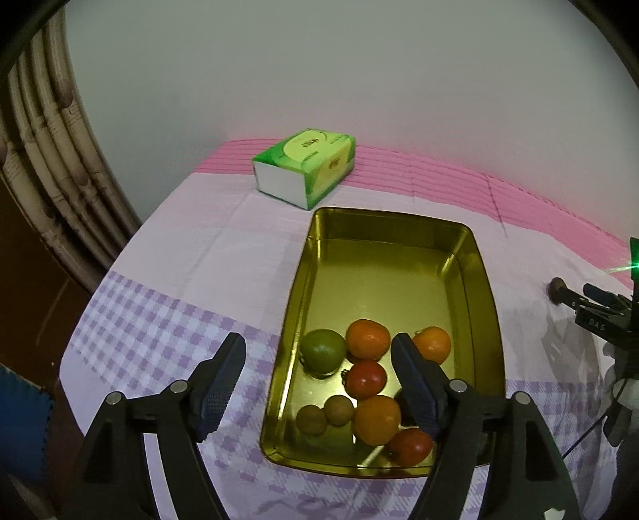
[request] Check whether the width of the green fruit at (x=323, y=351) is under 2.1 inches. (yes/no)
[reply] yes
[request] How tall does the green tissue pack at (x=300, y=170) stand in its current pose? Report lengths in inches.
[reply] 2.5
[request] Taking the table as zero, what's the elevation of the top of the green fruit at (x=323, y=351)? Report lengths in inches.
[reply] 1.3
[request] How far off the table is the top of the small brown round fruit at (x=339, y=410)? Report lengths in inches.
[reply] 0.9
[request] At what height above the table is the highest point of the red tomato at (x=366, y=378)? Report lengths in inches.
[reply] 1.1
